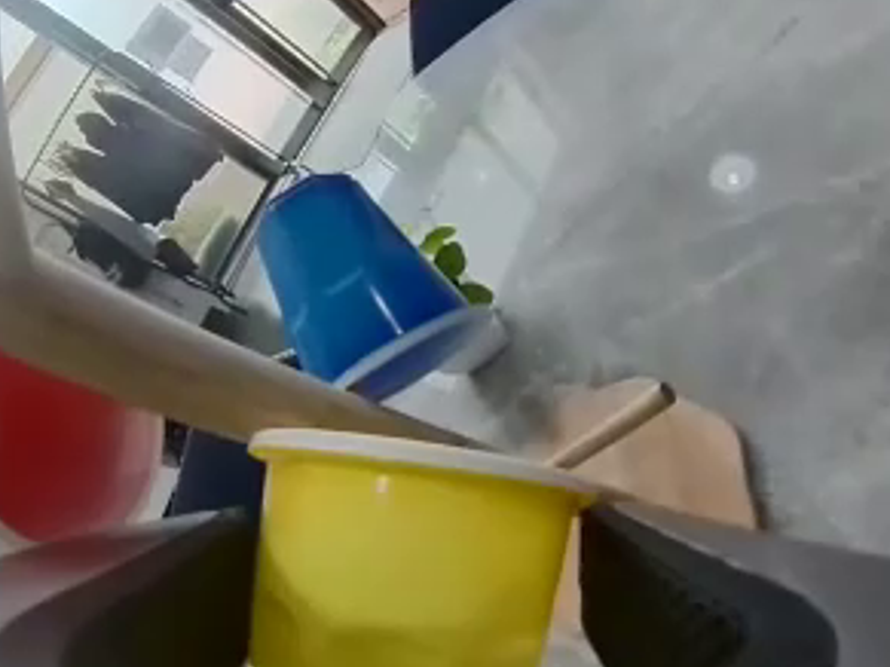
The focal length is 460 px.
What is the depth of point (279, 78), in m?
3.294
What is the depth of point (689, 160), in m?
0.333
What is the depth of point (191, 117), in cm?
292.7
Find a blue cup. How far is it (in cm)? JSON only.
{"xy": [371, 322], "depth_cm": 13.3}
